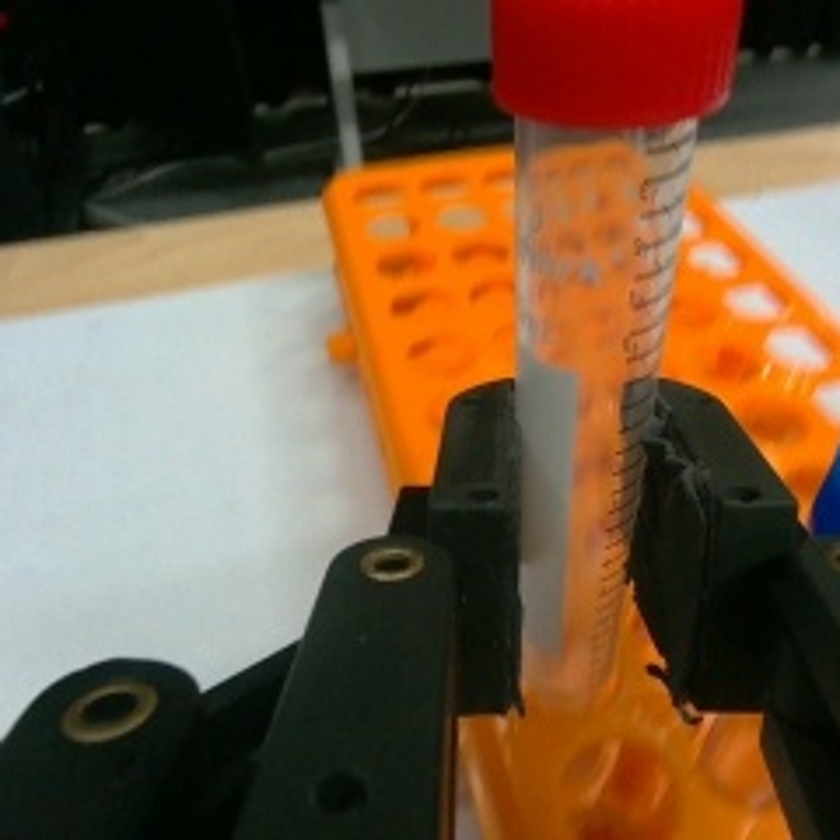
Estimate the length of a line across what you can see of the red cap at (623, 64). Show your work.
Real span ≈ 2.0 cm
Endpoints: (495, 64), (733, 64)
Span in the image = 733 - 495 = 238 px
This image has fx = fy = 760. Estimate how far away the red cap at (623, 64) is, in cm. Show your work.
Distance = focal length · real span / span in the image = 760 · 2.0 / 238 = 6.4 cm
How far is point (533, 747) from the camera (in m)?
0.121
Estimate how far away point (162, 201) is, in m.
1.627
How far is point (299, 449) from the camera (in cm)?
23.6
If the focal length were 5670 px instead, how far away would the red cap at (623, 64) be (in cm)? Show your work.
Distance = focal length · real span / span in the image = 5670 · 2.0 / 238 = 47.6 cm
